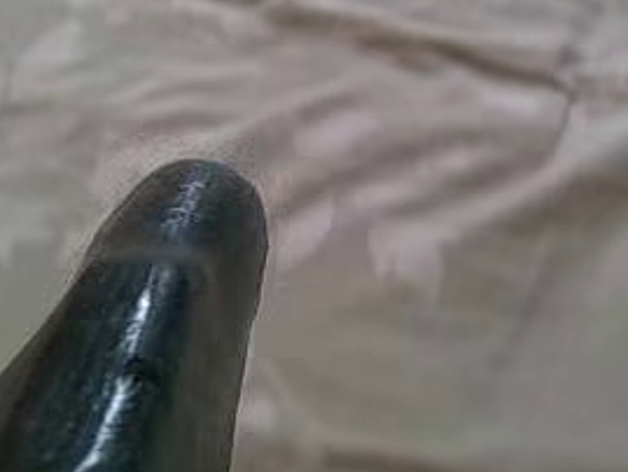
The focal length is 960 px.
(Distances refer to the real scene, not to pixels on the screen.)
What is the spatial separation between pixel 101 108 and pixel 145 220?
13.55 inches

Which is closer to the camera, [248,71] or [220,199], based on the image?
[220,199]

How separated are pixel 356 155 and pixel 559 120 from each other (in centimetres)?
9.3

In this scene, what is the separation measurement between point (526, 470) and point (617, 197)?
0.423 ft

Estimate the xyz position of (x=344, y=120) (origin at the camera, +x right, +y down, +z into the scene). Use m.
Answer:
(0.013, -0.051, 0.412)

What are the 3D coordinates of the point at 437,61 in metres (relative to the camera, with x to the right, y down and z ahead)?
(0.057, -0.082, 0.436)

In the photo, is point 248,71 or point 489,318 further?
point 248,71

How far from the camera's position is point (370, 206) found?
380 millimetres

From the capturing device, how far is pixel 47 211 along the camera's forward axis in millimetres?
382

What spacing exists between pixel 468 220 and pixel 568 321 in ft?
0.191

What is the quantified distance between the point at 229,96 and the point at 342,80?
2.01 inches

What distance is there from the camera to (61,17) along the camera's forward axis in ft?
1.511

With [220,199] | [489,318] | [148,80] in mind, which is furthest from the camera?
[148,80]

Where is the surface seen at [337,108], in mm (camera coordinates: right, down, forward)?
(10, -57, 418)

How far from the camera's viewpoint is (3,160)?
40.1 centimetres

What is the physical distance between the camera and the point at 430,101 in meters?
0.418

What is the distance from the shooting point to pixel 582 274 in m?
0.355

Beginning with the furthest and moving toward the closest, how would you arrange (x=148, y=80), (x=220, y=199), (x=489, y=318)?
1. (x=148, y=80)
2. (x=489, y=318)
3. (x=220, y=199)

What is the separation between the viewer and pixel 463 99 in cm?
41.9

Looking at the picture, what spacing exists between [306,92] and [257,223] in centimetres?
32.6

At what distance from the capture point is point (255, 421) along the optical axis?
32.2cm

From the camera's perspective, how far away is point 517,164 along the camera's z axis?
392 mm
